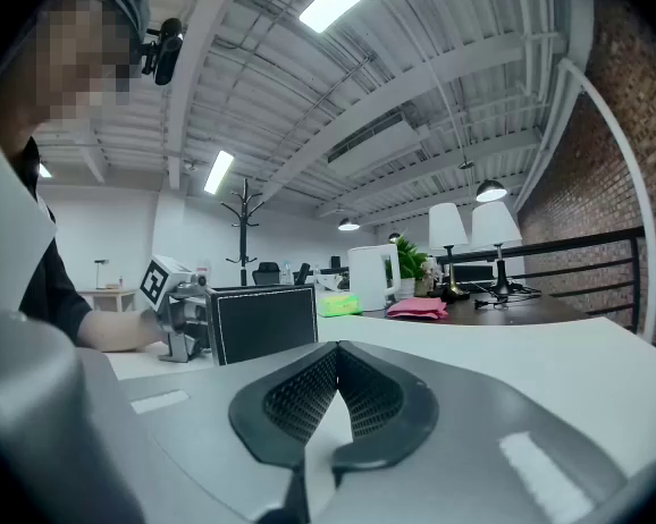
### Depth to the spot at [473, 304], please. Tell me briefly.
The spot at [473, 304] is at a depth of 1.4 feet.

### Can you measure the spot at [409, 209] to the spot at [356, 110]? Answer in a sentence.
A string stretched from the spot at [409, 209] to the spot at [356, 110] would measure 11.2 feet.

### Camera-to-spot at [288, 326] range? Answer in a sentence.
Measured from the camera, the spot at [288, 326] is 0.5 feet away.

